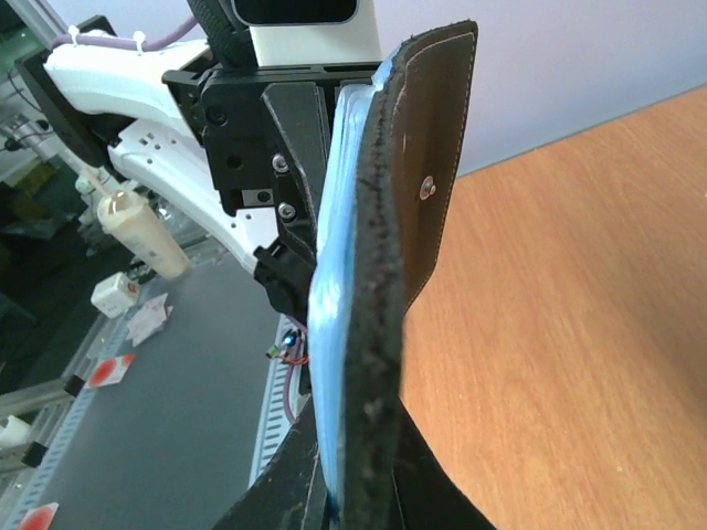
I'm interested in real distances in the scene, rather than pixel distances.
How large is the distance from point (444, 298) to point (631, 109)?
0.46 meters

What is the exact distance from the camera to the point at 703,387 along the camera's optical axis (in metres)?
0.33

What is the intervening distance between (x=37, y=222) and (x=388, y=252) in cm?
526.0

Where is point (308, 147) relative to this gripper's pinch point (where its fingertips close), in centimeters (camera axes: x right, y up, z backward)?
(-1.4, 7.0, -4.3)

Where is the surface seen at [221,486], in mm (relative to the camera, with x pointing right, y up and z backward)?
(-136, -237, -455)

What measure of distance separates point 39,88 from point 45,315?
3537 millimetres

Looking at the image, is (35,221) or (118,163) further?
(35,221)

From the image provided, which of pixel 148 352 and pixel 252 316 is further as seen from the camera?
pixel 148 352

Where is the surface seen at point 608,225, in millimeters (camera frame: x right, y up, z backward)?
(288, 40, -481)

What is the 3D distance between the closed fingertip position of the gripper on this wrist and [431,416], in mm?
345

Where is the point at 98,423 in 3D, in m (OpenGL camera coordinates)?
(-0.366, -0.235, -0.625)

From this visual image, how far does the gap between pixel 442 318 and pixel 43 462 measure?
602 mm

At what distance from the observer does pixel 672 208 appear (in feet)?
1.51

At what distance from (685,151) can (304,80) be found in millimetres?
546

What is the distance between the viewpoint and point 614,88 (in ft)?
2.13

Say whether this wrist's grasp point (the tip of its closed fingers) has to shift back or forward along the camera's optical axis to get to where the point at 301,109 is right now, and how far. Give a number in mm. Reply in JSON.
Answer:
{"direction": "forward", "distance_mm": 52}

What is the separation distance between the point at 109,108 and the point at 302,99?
0.31 metres

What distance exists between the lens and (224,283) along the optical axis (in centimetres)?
75.0

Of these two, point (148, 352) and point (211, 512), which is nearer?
point (211, 512)

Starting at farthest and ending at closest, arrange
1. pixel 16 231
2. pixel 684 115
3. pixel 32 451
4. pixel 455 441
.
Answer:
pixel 16 231 → pixel 32 451 → pixel 684 115 → pixel 455 441

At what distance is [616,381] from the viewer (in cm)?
36.1

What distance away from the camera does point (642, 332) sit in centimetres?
38.0

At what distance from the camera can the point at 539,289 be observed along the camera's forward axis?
0.46 metres

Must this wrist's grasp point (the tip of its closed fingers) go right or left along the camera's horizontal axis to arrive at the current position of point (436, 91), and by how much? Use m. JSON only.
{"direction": "right", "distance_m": 0.021}

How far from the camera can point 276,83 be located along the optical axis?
6.09 inches

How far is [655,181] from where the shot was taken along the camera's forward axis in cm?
49.6

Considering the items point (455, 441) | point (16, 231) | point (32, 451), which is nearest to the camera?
point (455, 441)
